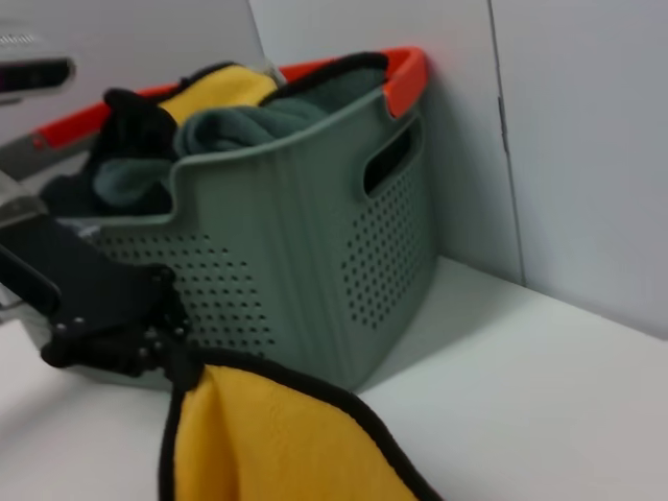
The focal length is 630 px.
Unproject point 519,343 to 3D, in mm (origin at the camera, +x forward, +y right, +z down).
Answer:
(464, 130, 67)

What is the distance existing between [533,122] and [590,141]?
1.88 inches

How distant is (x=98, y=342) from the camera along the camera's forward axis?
34.2 centimetres

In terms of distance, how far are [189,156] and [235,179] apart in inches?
2.33

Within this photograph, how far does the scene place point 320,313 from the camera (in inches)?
16.00

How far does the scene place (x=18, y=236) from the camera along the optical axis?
0.37 meters

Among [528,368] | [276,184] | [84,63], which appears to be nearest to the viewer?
[276,184]

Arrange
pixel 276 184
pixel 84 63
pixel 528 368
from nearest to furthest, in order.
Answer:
1. pixel 276 184
2. pixel 528 368
3. pixel 84 63

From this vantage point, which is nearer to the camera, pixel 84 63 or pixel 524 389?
pixel 524 389

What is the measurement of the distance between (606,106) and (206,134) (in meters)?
0.25

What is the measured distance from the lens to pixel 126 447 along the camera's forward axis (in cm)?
45.4

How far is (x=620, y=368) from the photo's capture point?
0.42m

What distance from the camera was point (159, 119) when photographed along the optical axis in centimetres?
46.2

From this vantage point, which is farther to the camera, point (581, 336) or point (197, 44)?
point (197, 44)

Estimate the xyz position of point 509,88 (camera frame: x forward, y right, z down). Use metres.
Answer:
(0.464, 0.123, -0.120)

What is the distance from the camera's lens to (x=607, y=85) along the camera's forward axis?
1.304ft

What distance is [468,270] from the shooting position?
579 millimetres

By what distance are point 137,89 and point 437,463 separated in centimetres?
51.7

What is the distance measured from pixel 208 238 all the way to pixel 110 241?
7.9cm

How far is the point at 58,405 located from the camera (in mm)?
520

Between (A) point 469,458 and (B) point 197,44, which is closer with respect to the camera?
(A) point 469,458

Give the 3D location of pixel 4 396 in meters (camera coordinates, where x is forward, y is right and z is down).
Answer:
(0.551, -0.291, 0.125)

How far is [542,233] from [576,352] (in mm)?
99
